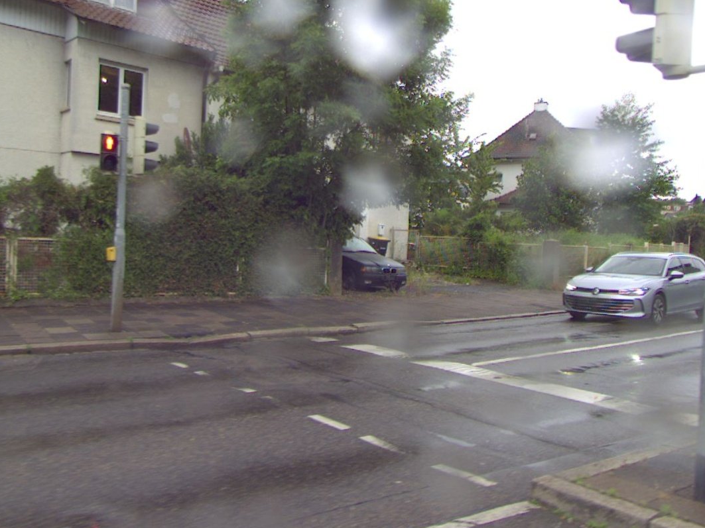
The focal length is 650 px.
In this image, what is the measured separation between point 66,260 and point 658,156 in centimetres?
2932

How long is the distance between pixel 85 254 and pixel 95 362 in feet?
6.44

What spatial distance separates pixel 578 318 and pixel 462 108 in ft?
18.6

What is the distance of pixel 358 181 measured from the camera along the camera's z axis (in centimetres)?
1456

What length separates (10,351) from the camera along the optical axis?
7.98m

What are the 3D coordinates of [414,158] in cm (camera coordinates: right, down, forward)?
(146, -248, 1612)

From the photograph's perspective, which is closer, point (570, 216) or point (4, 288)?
point (4, 288)

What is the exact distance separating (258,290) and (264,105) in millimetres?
3912

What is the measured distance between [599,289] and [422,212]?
941 inches

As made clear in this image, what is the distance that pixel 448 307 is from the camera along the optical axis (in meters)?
14.4

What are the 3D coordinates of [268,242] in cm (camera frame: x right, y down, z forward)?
(-186, -45, 1431)

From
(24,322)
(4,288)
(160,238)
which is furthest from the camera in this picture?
(160,238)

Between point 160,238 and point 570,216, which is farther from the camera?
point 570,216

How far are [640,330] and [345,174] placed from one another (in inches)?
245

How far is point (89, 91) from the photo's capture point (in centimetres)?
1677

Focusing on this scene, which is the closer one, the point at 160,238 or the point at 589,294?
the point at 160,238

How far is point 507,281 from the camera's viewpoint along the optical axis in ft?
67.9

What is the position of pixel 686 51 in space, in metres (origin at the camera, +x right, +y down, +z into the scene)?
(1.84, -1.14, 3.85)

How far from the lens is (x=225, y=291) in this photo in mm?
13696

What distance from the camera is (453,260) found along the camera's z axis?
76.9 feet

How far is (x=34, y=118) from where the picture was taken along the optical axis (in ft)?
54.3

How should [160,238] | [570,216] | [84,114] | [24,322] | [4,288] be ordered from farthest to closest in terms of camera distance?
[570,216] → [84,114] → [160,238] → [4,288] → [24,322]

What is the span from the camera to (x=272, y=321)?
35.7ft
